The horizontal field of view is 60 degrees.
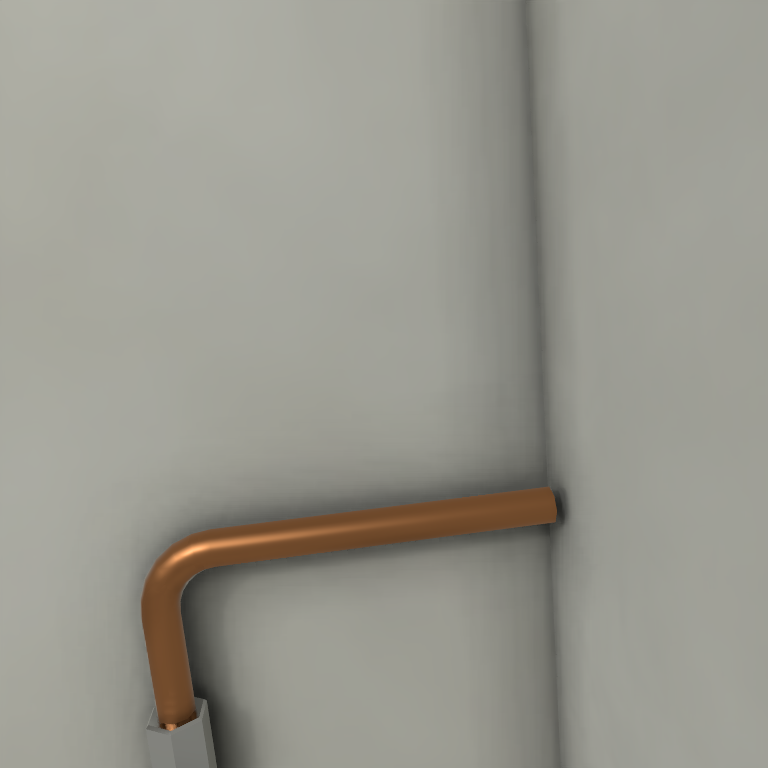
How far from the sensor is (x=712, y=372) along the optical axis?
162 millimetres

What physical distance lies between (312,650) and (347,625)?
0.063ft

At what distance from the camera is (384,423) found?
28.2 centimetres

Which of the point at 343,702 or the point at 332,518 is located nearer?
the point at 332,518

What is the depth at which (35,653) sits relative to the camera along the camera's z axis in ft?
0.924

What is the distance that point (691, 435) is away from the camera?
0.174 meters

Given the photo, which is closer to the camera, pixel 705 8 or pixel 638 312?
pixel 705 8

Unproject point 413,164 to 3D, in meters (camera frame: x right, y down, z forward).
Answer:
(0.012, -0.088, 0.265)

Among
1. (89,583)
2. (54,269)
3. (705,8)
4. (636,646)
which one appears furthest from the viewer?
(89,583)

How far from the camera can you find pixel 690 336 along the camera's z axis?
0.170 metres

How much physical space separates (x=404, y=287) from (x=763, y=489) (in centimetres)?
16.0

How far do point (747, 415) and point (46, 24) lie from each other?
26.5 centimetres

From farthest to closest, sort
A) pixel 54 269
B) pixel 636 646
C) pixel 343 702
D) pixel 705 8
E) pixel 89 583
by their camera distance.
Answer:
pixel 343 702 > pixel 89 583 > pixel 54 269 > pixel 636 646 > pixel 705 8

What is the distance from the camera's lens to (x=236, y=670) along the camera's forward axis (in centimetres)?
29.3

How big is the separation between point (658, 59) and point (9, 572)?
0.298 metres

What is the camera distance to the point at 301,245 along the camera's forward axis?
265mm

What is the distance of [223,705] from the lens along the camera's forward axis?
0.295 m

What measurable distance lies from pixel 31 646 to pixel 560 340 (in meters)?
0.256

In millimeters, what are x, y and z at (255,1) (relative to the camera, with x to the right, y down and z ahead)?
(-48, -144, 248)

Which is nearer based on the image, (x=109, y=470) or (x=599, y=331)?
(x=599, y=331)

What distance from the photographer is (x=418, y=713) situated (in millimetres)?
307

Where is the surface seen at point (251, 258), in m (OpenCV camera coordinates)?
(-0.053, -0.050, 0.264)

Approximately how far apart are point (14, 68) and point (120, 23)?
42 mm
